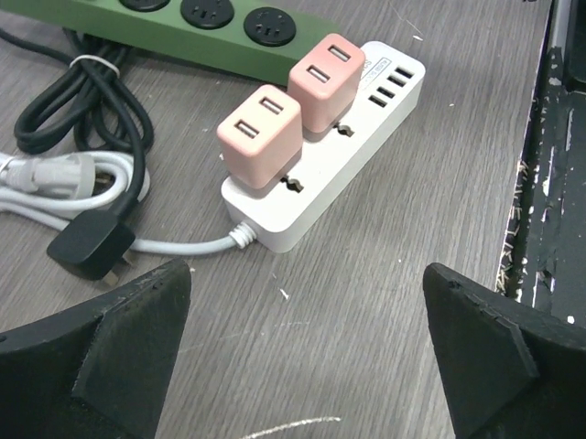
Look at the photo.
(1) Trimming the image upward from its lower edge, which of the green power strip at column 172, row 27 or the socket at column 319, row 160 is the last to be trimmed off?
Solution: The green power strip
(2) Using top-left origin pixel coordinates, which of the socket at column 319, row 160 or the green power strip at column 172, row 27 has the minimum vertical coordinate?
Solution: The green power strip
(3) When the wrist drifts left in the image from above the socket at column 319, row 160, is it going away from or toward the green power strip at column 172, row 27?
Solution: Toward
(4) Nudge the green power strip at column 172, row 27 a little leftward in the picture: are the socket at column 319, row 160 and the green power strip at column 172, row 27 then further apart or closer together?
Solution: Further apart
